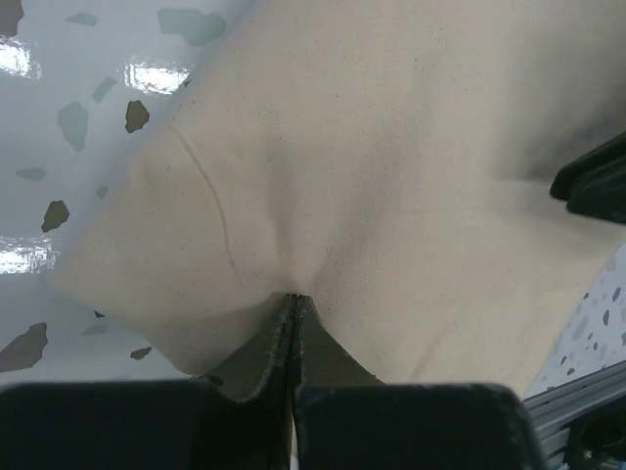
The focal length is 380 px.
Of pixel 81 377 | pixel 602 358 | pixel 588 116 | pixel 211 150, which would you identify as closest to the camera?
pixel 211 150

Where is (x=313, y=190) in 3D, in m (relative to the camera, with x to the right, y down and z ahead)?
(-0.002, -0.019, 0.152)

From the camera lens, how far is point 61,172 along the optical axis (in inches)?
5.53

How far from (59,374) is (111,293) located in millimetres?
60

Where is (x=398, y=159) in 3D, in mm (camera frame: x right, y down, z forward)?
(34, -34, 165)

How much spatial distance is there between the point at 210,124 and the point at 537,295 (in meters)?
0.18

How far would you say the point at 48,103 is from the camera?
0.13 meters

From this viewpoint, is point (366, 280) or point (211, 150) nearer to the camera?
point (211, 150)

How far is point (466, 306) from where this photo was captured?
0.620ft

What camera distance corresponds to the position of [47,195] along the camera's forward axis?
140 mm

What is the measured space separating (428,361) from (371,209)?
0.09 metres

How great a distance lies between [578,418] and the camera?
39.9cm

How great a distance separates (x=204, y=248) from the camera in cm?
13.6

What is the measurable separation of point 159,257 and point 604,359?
0.47 meters

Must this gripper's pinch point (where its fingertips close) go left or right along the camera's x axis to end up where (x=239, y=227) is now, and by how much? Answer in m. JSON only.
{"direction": "left", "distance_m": 0.021}

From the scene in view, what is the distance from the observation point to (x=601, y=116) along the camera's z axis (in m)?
0.20

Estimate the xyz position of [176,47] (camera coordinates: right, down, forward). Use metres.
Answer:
(-0.056, -0.075, 0.149)

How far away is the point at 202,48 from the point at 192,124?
0.150 ft

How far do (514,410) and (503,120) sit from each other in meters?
0.18

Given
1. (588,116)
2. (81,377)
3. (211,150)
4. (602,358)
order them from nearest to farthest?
(211,150), (81,377), (588,116), (602,358)

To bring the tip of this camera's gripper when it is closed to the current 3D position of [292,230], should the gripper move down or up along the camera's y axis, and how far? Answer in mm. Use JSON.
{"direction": "up", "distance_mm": 27}

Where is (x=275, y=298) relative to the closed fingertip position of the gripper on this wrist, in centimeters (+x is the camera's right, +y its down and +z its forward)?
(-0.9, -0.1, 0.2)

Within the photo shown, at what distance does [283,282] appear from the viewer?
151 mm

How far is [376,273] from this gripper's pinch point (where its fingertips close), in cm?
4.0

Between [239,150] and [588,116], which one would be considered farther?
[588,116]

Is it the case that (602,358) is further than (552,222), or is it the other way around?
(602,358)

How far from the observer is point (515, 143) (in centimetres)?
18.7
